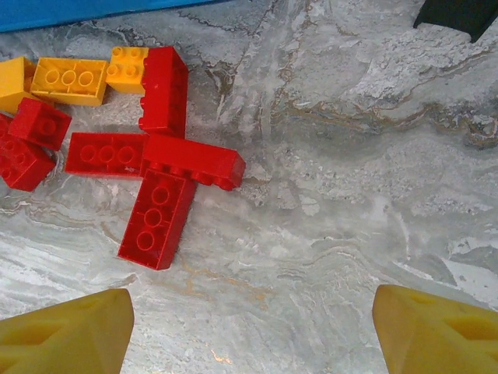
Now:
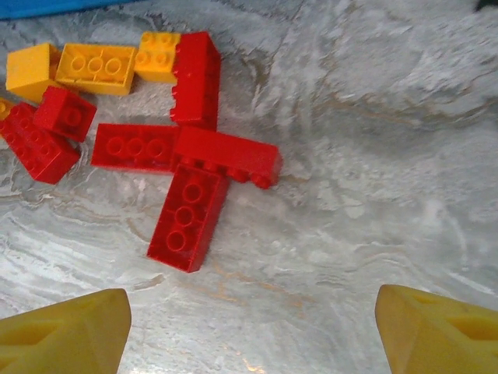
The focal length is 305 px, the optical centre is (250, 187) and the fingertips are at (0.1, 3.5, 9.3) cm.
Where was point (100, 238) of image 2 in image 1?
[75, 242]
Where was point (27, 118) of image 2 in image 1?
[3, 128]
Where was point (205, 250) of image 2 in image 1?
[175, 249]
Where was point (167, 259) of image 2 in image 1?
[137, 258]
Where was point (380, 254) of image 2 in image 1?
[334, 247]
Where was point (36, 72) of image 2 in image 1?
[12, 85]
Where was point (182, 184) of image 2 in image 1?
[151, 188]
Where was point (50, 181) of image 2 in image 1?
[26, 189]
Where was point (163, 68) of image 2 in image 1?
[133, 80]
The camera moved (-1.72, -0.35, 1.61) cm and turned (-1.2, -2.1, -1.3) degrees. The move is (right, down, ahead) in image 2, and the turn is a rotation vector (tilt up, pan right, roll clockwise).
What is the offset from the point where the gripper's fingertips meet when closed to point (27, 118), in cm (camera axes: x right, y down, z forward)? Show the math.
In image 1: (3, 128)
Lens distortion: small
Without the rotation = (3, 128) rotated by (1.2, 2.1, 1.3) degrees = (21, 118)
Shift in x = 21 - 27 = -6 px, too small to triangulate
Estimated depth ≈ 23.5 cm
Right of the camera ≈ -17.4 cm
Down from the camera ≈ -5.4 cm
From the fingertips = (right, down, depth) - fingertips = (-17.4, -5.4, 23.5) - (0.1, 3.5, 9.3) = (-17.5, -8.9, 14.2) cm
Between the fingers? no
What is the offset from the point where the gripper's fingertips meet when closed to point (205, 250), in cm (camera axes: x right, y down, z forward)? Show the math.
In image 1: (175, 249)
Lens distortion: small, but there's too little parallax to triangulate reliably
Estimated depth ≈ 20.5 cm
Right of the camera = (x - centre x) * depth / focal length = (205 - 250) * 20.5 / 305 = -3.0 cm
Down from the camera = (y - centre y) * depth / focal length = (250 - 187) * 20.5 / 305 = 4.2 cm
From the fingertips = (right, down, depth) - fingertips = (-3.0, 4.2, 20.5) - (0.1, 3.5, 9.3) = (-3.1, 0.7, 11.2) cm
Between the fingers? no
